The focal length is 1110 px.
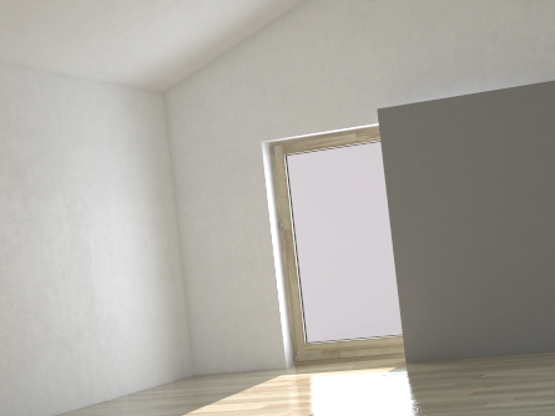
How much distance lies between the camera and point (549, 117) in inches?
358

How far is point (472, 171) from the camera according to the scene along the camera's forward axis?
9.36 metres

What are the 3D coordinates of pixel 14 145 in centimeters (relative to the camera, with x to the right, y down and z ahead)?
(-202, -48, 872)

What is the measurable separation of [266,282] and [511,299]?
2.44 meters

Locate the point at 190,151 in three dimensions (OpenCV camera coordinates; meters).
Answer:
(-0.84, -0.55, 10.83)

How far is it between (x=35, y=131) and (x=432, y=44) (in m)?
3.51

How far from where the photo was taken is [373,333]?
33.7 ft

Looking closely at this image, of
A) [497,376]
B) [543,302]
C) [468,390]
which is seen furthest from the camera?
[543,302]

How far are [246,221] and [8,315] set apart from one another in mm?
2865

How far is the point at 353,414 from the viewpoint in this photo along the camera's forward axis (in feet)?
22.4

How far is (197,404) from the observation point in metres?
8.36

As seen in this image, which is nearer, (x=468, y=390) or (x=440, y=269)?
(x=468, y=390)

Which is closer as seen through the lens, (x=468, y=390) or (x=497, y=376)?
(x=468, y=390)

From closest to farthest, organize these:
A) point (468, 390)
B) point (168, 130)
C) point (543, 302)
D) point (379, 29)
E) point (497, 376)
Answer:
point (468, 390) → point (497, 376) → point (543, 302) → point (379, 29) → point (168, 130)

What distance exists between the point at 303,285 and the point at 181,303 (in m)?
1.20

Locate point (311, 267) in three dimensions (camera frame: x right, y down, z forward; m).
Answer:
(0.33, 0.57, 10.53)

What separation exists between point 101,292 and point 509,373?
359cm

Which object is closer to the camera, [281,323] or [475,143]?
[475,143]

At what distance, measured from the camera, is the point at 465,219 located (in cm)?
938

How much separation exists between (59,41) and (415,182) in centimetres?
318

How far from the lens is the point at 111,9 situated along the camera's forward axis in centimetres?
870

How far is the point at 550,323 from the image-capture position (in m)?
9.08

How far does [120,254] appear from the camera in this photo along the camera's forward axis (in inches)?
389
